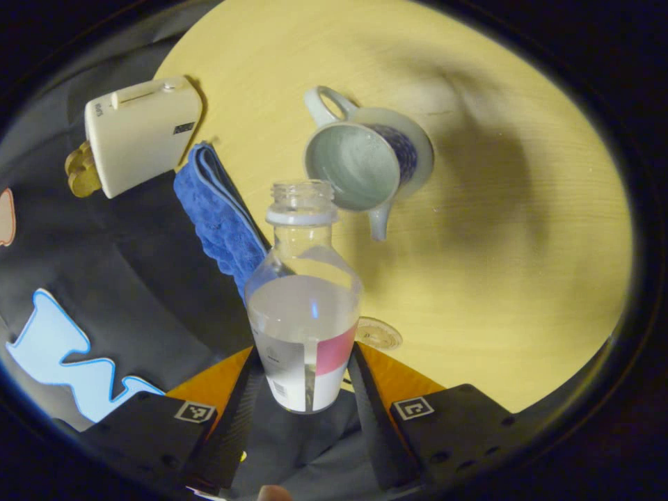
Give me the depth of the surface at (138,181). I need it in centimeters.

28.1

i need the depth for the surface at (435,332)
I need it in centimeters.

28.5

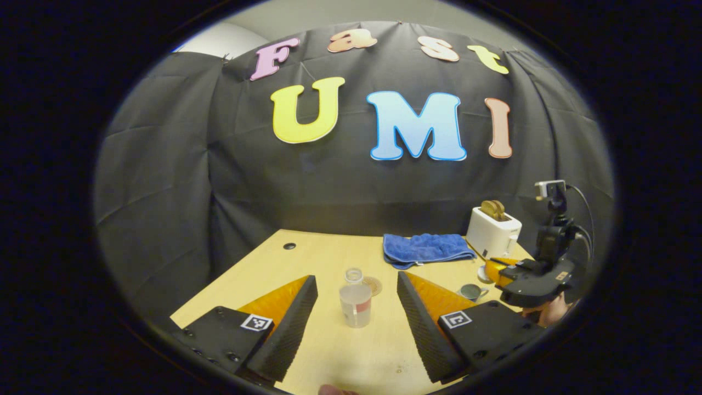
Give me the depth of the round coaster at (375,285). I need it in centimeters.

47.4

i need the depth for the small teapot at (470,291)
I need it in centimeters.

30.5

